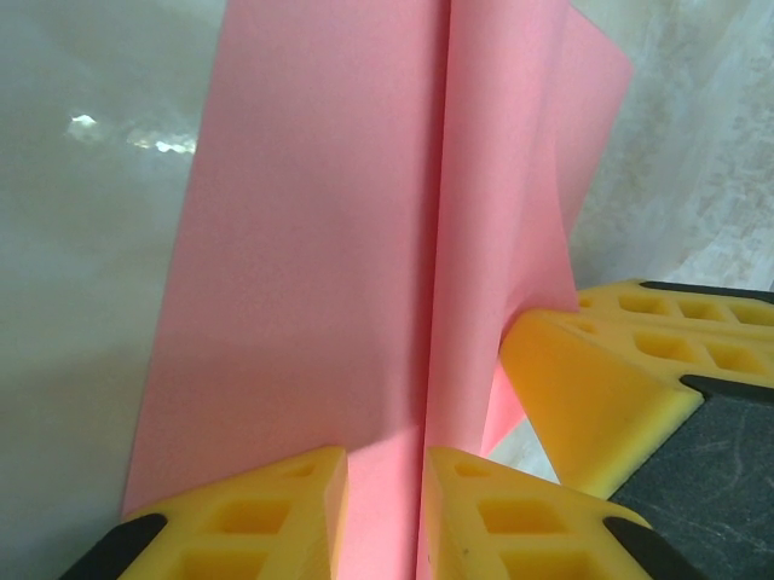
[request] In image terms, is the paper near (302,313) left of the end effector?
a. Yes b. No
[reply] a.
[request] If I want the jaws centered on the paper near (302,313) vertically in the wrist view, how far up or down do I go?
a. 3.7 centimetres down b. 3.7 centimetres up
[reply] b.
